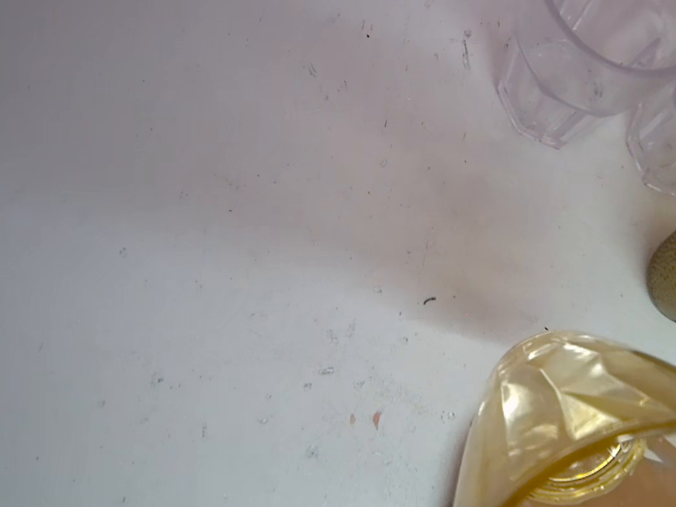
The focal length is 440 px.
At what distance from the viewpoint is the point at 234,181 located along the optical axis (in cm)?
25.3

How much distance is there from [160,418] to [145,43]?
179 millimetres

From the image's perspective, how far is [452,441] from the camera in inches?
8.61

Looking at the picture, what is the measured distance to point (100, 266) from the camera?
0.25 meters

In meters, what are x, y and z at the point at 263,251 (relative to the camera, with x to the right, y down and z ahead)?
(-0.035, 0.000, 0.245)

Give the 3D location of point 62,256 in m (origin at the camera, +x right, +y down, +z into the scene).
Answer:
(-0.128, 0.004, 0.255)

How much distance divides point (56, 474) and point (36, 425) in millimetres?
23

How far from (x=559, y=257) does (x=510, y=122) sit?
0.256ft

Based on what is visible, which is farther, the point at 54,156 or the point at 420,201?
the point at 54,156

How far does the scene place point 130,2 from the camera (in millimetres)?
273

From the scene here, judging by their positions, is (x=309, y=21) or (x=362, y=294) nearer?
(x=362, y=294)

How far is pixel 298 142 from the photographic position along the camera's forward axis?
0.25 metres

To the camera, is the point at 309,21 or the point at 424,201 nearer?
the point at 424,201

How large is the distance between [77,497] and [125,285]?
95mm

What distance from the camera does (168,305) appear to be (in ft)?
0.81

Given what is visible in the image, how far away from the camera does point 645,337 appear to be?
216 millimetres

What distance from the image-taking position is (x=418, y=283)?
0.768ft

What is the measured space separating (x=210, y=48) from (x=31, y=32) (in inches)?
3.28

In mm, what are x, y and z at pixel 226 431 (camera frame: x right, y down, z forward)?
(-53, 84, 233)

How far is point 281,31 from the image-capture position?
26.4cm

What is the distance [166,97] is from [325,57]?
83 millimetres
